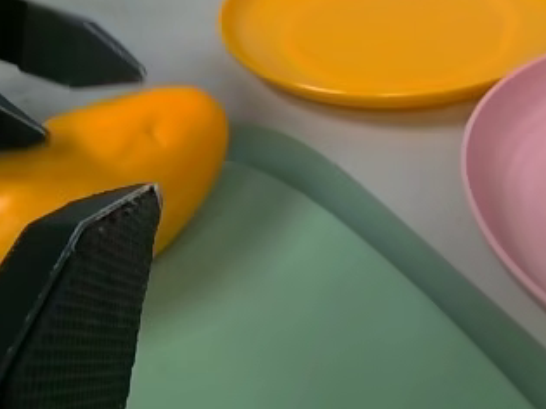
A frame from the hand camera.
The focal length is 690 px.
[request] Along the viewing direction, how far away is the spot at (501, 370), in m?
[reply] 0.207 meters
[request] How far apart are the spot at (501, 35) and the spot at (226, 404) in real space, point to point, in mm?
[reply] 242 millimeters
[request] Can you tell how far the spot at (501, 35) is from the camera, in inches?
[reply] 13.7 inches
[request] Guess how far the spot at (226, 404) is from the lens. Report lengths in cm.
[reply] 21.3 centimeters
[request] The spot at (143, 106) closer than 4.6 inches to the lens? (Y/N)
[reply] N
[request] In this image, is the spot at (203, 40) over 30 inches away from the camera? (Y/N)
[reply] N
